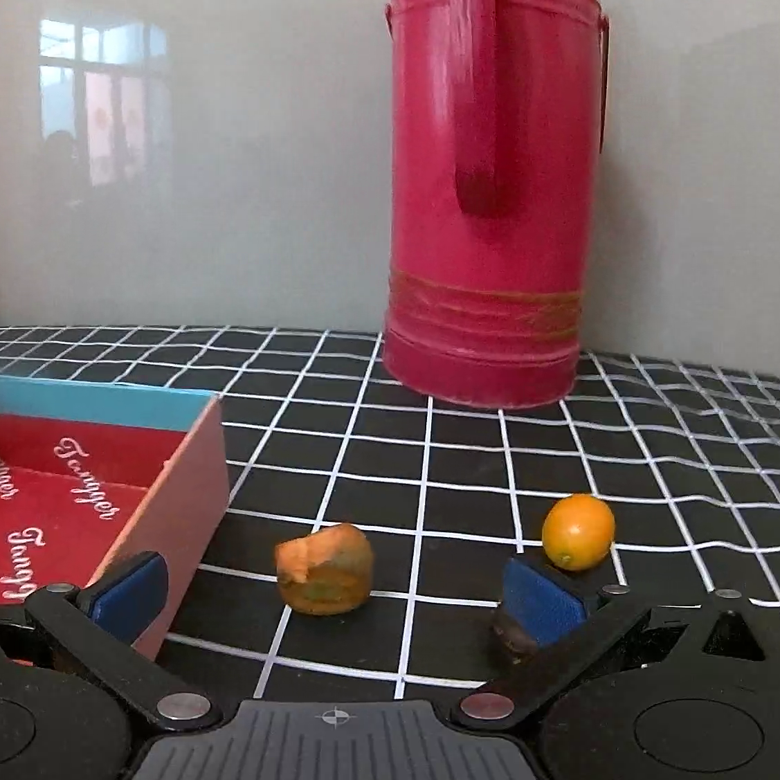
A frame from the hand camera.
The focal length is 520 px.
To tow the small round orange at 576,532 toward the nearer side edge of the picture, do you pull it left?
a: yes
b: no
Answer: b: no
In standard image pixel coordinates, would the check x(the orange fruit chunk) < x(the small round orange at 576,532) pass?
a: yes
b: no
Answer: a: yes
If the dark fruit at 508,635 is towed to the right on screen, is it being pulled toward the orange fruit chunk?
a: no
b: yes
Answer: a: no
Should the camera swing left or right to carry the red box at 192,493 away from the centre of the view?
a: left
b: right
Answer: b: right
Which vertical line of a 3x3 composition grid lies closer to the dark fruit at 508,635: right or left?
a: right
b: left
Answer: a: right
